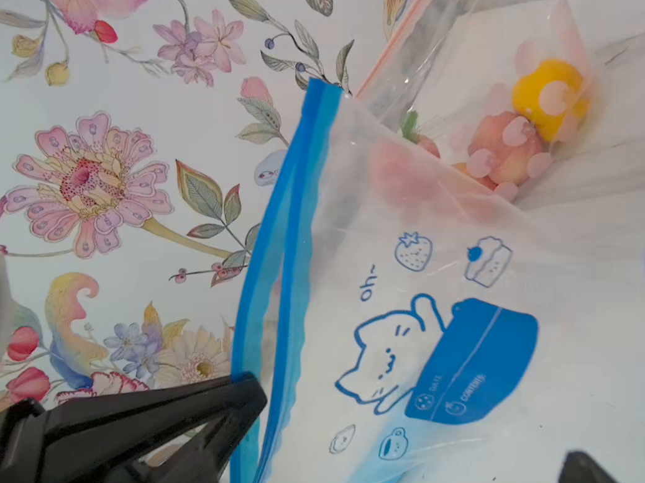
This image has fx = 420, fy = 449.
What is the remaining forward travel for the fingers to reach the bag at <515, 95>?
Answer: 28.6 centimeters
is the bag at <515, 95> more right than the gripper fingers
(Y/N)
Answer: Y
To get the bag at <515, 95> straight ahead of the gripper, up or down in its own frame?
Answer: up
